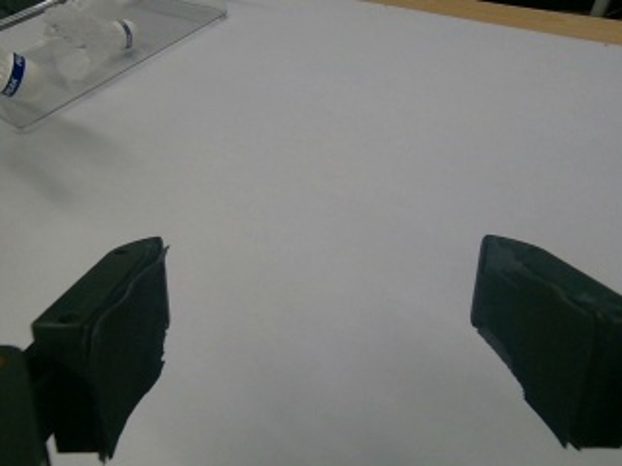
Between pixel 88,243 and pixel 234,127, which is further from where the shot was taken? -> Pixel 234,127.
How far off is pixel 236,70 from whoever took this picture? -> Around 0.369 meters.
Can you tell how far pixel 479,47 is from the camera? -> Around 0.368 meters.
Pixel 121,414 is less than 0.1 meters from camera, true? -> Yes.
